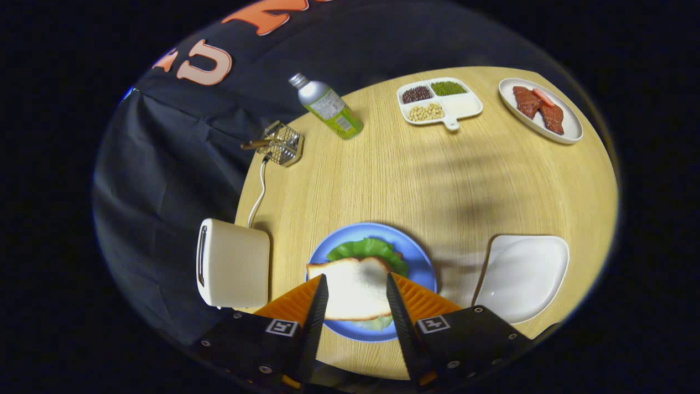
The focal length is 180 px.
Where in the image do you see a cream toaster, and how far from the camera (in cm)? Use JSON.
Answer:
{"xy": [235, 263], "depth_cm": 29.2}

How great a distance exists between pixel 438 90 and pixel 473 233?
0.324 metres

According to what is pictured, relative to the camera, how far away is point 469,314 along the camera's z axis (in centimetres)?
5.7

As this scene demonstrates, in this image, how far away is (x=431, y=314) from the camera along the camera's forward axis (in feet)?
0.239

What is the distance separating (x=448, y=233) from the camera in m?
0.208

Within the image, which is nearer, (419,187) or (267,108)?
(419,187)

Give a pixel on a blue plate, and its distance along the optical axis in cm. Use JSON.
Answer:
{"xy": [422, 268], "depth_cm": 18.9}

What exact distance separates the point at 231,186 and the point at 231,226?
763mm

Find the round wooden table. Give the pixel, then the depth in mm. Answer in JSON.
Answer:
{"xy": [439, 180], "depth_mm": 241}

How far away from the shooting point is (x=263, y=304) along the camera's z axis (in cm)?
31.5

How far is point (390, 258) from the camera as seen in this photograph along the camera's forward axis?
0.212 metres

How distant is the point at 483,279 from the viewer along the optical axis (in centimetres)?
15.4

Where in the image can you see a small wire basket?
(281, 144)

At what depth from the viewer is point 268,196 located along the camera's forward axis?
0.490 m

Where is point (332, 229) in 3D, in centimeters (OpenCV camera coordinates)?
(-3.1, 6.6, 31.8)

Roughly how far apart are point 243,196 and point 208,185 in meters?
0.436

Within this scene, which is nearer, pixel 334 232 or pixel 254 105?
pixel 334 232

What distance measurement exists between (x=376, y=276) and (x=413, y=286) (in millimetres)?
100

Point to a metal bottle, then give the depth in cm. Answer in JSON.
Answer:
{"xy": [328, 108], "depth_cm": 29.0}

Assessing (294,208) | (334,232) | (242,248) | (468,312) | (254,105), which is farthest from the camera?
(254,105)

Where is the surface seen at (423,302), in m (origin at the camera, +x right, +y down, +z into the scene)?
(0.045, 0.075, 0.087)

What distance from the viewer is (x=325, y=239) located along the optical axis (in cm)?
27.6

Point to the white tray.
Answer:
(525,276)
